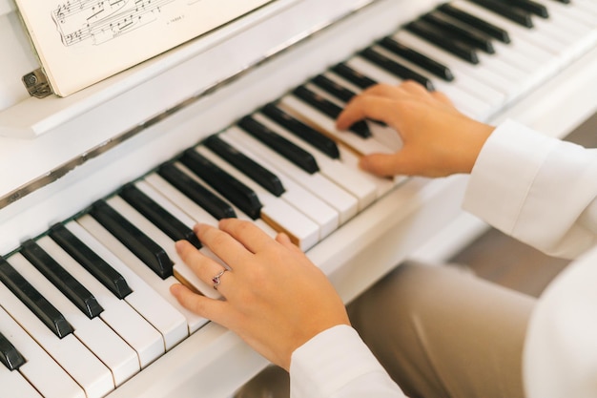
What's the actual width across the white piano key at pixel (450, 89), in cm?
2.2 centimeters
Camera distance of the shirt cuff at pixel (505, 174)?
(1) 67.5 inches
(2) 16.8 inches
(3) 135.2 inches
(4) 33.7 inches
(4) 33.7 inches
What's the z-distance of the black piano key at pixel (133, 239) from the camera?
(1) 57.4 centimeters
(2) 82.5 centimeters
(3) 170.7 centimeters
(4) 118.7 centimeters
(2) 82.5 centimeters
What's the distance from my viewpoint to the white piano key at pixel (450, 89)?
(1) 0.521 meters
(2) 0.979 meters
(2) 0.979 meters
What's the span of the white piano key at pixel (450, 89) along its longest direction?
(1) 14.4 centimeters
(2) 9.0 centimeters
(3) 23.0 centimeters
(1) 14.4 centimeters
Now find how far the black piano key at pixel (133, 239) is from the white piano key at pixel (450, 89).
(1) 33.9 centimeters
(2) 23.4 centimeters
(1) 33.9 centimeters
